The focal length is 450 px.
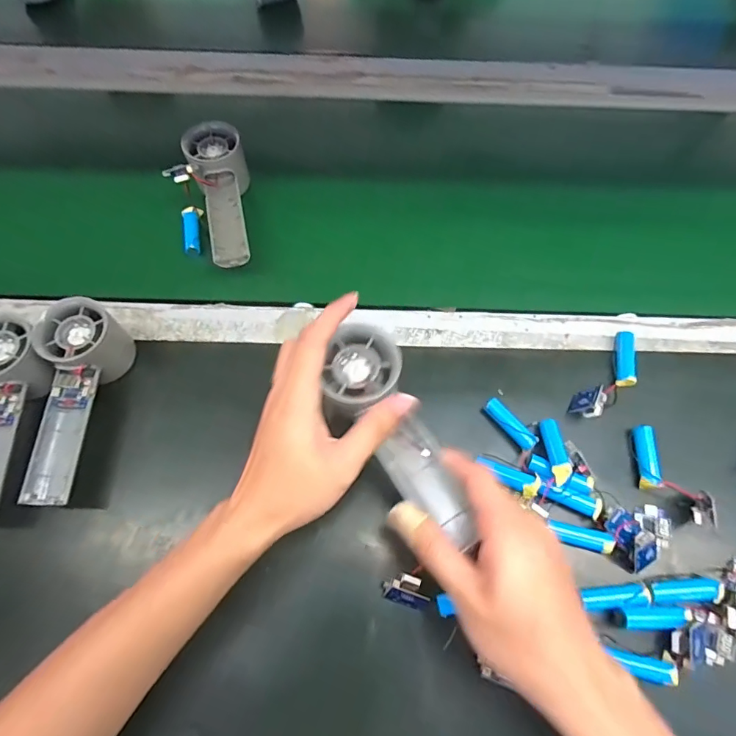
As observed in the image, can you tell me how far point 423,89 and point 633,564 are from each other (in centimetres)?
60.5

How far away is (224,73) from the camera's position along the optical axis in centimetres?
59.0

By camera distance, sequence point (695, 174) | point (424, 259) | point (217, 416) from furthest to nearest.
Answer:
point (695, 174) > point (424, 259) > point (217, 416)

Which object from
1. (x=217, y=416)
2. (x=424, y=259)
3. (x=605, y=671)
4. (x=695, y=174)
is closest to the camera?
(x=605, y=671)

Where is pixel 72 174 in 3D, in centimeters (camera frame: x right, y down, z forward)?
(-55.7, -36.5, 83.9)

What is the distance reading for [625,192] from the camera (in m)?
0.818

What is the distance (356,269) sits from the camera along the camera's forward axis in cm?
66.1

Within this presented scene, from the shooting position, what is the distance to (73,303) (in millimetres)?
357

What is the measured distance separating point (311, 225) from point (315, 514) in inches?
19.61

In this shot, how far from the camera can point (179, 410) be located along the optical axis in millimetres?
379

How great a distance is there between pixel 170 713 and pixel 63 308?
30.7 cm

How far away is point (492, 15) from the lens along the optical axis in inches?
38.17

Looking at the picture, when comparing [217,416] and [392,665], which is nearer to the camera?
[392,665]

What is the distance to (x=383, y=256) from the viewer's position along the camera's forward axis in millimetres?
680

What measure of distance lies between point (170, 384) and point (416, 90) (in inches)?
20.03

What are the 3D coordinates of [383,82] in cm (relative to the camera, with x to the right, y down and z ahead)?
(2.0, -38.5, 60.0)

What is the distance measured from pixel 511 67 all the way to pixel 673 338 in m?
0.413

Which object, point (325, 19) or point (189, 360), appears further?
point (325, 19)

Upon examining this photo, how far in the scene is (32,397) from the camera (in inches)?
14.26

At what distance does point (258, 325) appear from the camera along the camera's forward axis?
41.9cm

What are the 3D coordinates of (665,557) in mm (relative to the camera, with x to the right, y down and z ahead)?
(227, 145, 341)

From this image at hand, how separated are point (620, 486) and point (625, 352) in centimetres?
12.0

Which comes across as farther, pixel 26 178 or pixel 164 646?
pixel 26 178
